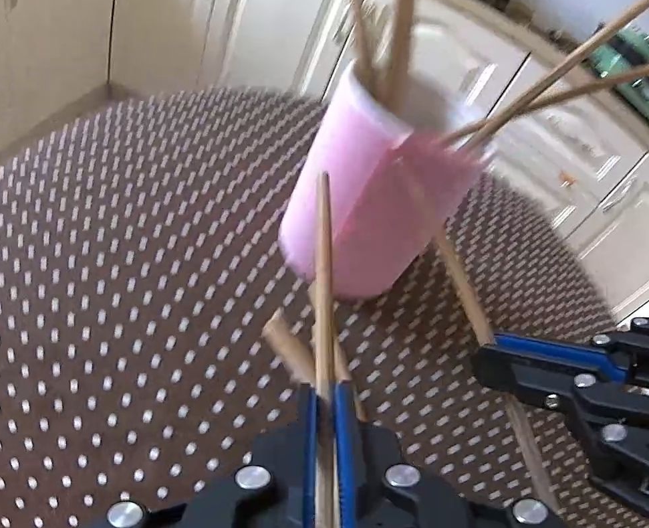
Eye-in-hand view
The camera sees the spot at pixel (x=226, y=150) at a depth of twenty-six centimetres.
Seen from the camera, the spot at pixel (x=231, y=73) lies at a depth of one hundred seven centimetres.
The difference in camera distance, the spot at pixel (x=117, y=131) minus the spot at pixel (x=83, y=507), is thirteen centimetres.
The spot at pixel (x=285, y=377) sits eighteen centimetres from the camera.
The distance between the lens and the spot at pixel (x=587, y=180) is eighty-six centimetres.
